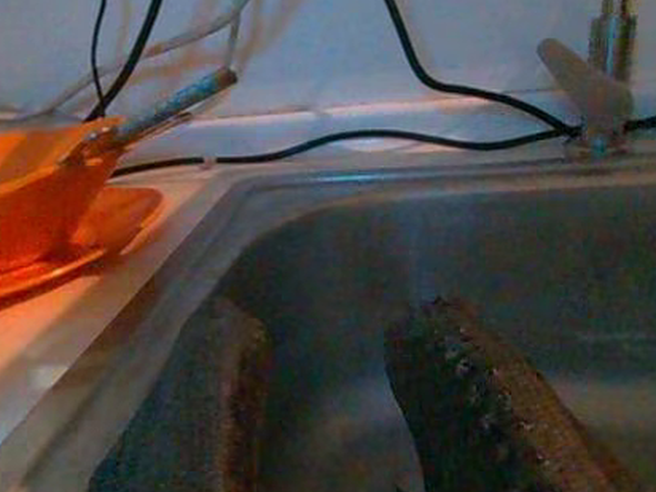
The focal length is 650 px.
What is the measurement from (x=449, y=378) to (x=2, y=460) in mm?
163

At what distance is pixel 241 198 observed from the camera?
41.9 centimetres

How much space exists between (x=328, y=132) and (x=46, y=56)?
0.237 meters

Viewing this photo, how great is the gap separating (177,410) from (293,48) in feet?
1.455

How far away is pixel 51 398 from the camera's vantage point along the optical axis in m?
0.216

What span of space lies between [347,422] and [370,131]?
215 mm

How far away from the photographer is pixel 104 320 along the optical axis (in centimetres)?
27.4

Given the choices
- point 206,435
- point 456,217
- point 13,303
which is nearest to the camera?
point 206,435

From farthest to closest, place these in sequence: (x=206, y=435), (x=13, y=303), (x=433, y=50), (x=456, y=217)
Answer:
(x=433, y=50) > (x=456, y=217) > (x=13, y=303) > (x=206, y=435)

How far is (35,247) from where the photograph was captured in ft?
1.075

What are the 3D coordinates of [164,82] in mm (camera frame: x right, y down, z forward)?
(-129, -129, 499)

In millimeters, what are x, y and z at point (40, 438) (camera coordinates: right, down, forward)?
(-92, 62, 193)

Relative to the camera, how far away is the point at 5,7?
495mm

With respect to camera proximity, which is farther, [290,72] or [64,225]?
[290,72]

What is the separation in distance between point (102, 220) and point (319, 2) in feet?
0.723

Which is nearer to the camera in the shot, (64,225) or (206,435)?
(206,435)

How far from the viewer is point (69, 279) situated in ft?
1.051

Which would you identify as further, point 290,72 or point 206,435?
point 290,72

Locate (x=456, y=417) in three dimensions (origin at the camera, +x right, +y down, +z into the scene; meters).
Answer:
(0.015, 0.021, 0.076)

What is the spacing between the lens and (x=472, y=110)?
1.528 ft

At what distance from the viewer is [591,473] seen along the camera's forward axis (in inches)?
2.48

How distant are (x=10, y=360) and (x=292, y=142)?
0.976 feet

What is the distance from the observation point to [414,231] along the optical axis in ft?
1.311
